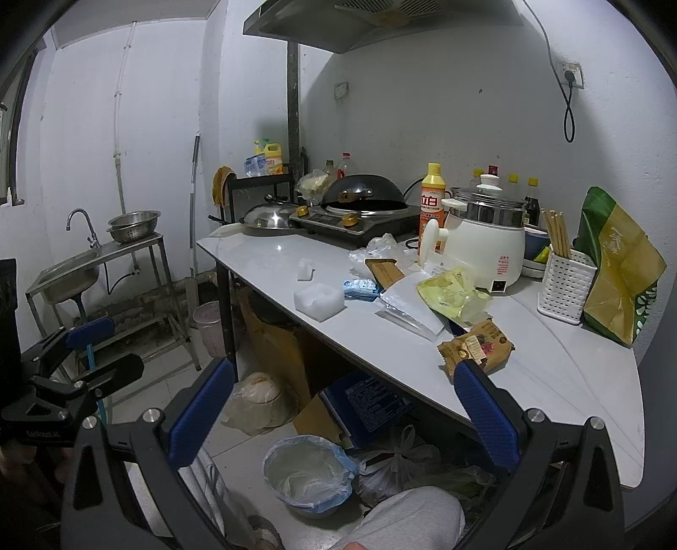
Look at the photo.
Input: Estimate how far from the lens the spot at (391,168) is. Tell me briefly.
Output: Around 38.8 inches.
Input: What's the depth to the spot at (435,116)? Tell me briefly.
Output: Around 30.0 inches.
Input: Let me know whether the spot at (482,177) is farther from the camera than 9 inches. True or false?
Output: True
Input: Estimate depth: the spot at (310,111). Answer in a sentence.
Output: It's 47.6 inches away.
Input: Taking 7 inches as the threshold, is the spot at (204,433) beyond it from the camera? True or false?
Output: False
Input: How far back from the lens is the spot at (417,298)? Tell me briefly.
Output: Roughly 15.7 inches.
Input: So how far is the spot at (310,111) from the spot at (417,298)? Tell me briefly.
Output: Somewhere around 51.5 inches.
Input: What's the camera's distance to the spot at (171,421)? Tell me briefly.
Output: 2.4 inches, roughly.
